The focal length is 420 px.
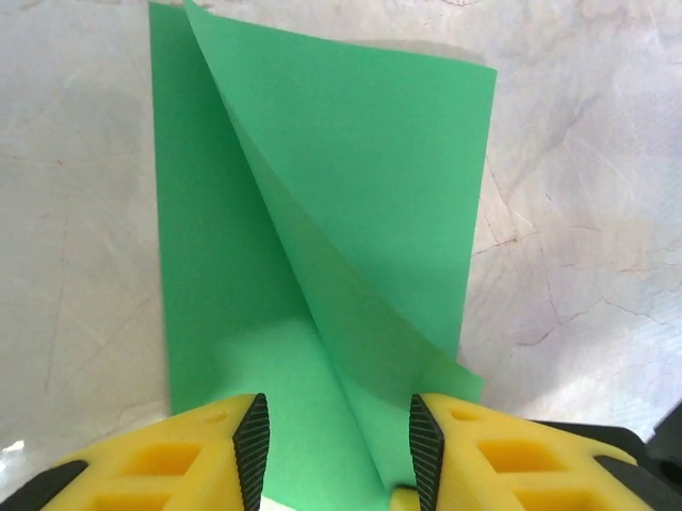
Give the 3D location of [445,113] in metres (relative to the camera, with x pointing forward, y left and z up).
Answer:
(0.121, -0.032, 0.042)

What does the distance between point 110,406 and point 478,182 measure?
0.119 meters

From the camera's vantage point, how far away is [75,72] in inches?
2.91

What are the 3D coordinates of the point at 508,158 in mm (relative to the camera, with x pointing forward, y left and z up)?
(141, -59, 34)

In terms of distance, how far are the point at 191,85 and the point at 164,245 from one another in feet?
0.109

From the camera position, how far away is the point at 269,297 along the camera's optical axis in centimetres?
10.4

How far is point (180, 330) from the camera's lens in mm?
94

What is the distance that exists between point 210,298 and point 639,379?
0.885ft

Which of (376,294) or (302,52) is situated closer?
(302,52)

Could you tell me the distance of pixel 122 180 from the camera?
0.082 metres

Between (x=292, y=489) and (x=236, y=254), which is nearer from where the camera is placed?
(x=236, y=254)

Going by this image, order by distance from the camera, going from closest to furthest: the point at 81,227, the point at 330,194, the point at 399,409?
the point at 81,227
the point at 330,194
the point at 399,409

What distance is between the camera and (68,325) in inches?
3.23

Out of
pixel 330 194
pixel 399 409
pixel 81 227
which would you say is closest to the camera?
pixel 81 227

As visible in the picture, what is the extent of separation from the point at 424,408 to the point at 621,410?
0.231 meters

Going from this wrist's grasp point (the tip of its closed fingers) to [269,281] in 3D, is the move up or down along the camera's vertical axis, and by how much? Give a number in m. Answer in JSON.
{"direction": "up", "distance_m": 0.029}

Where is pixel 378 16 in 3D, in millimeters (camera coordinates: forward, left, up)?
(104, -11, 60)

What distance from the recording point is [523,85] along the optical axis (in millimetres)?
138

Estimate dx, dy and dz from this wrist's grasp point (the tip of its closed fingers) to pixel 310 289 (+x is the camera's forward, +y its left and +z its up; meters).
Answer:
(0.017, 0.007, 0.027)

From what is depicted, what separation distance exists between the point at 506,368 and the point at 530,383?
0.023m

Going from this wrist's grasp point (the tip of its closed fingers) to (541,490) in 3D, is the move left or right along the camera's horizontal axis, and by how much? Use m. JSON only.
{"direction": "right", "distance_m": 0.027}

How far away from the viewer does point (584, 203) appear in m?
0.174

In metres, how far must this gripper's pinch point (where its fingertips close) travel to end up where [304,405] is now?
0.026

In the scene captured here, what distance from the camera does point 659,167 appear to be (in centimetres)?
20.3

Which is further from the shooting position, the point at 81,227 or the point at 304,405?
the point at 304,405

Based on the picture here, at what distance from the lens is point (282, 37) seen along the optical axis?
92 mm

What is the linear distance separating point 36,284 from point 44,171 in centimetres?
2.1
